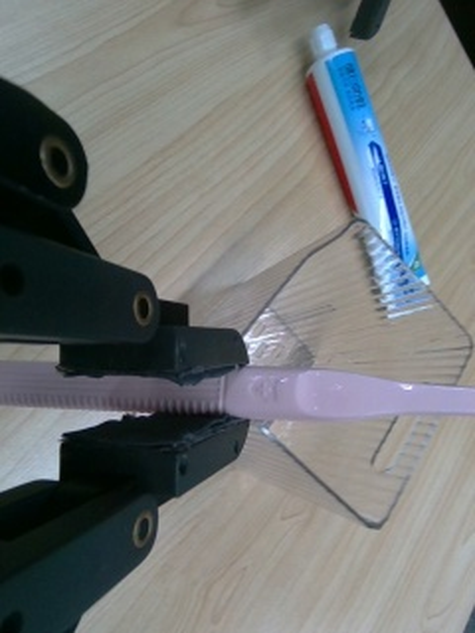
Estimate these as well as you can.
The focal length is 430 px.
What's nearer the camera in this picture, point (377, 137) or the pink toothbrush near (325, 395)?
the pink toothbrush near (325, 395)
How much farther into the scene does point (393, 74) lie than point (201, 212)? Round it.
12 centimeters
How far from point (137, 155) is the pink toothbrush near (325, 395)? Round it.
22 centimeters
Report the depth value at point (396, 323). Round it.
24 centimeters
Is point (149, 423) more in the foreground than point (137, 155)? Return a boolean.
true
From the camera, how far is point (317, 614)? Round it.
28 centimeters
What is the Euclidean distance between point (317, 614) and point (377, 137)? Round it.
34 centimeters
